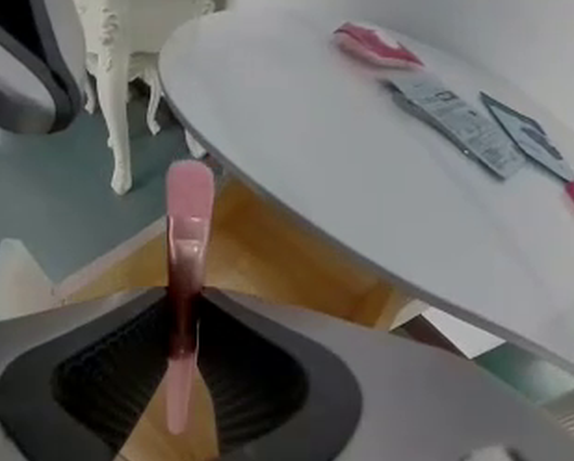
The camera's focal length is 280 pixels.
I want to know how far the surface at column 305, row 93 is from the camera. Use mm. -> About 226 millimeters.
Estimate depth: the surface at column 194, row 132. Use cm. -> About 17.1 centimeters.
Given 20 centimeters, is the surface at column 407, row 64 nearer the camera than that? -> Nope.
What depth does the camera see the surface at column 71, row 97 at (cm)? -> About 7.4 centimeters.
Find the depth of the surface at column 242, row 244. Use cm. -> About 39.0 centimeters.
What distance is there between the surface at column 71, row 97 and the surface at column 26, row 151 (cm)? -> About 147.0 centimeters.
